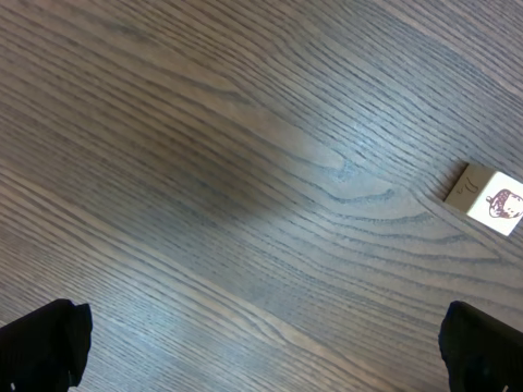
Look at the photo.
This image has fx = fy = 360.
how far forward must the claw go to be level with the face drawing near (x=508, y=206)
About 4.4 inches along the axis.
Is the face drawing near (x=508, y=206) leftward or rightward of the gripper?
From what I can see, right.
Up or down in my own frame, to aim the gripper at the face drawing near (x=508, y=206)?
The gripper should go down.
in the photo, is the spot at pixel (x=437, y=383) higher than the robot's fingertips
No.
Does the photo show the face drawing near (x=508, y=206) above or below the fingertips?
The face drawing near (x=508, y=206) appears above the fingertips in the photo.
